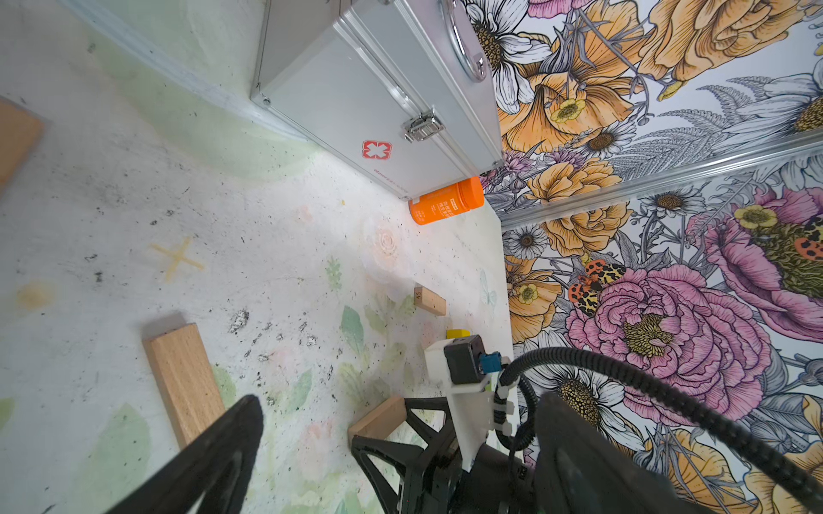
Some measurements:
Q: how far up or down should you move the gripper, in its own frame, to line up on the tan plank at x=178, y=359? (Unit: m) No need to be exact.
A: Down by 0.05 m.
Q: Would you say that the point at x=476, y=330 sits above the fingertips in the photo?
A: Yes.
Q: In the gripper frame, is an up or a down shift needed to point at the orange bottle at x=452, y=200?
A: Down.
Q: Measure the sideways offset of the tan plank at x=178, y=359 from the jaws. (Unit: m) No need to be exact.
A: Left by 0.13 m.
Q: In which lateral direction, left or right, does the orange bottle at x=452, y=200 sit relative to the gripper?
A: Right.
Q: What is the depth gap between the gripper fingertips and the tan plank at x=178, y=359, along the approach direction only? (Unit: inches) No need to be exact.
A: 3 in.
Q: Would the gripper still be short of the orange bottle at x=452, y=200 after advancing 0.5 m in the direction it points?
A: No.
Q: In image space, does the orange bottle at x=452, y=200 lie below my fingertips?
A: No.
